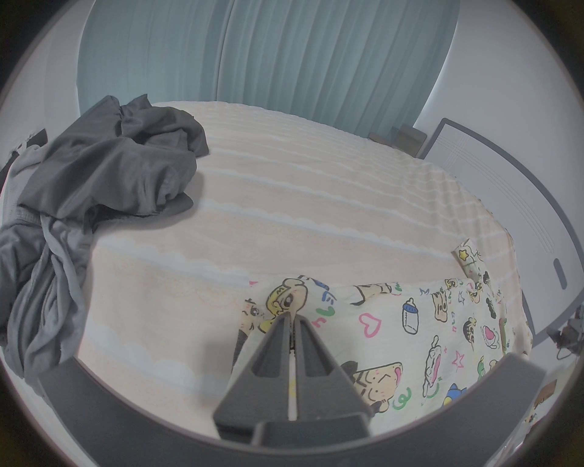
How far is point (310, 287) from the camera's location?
0.350 feet

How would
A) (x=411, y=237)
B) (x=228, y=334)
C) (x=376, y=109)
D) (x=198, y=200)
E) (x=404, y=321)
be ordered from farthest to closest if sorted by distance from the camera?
(x=376, y=109) → (x=411, y=237) → (x=198, y=200) → (x=404, y=321) → (x=228, y=334)

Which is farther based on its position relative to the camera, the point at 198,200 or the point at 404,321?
the point at 198,200

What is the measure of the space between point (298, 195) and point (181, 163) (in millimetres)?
147

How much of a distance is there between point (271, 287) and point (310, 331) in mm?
41

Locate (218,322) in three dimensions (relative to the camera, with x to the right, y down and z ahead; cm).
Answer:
(-4.9, 6.0, 9.3)

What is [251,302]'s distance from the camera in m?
0.101

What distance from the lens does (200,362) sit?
7.2cm

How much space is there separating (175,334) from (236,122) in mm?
549

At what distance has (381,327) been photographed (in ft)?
0.335

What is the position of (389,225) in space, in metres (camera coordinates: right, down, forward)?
(0.157, -0.014, 0.227)

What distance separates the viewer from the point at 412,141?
3.184ft

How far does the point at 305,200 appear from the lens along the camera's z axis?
0.696ft

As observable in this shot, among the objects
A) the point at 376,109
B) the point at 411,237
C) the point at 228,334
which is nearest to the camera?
the point at 228,334

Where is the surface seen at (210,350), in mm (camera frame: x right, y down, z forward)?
(-51, 74, 79)

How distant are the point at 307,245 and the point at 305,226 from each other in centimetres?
2.7

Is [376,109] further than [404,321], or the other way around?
[376,109]

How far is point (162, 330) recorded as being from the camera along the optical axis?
0.077m

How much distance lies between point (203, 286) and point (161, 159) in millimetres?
113

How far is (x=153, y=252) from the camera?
4.34 inches

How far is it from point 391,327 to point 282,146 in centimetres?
38.8

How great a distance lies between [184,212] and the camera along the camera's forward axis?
0.487 feet
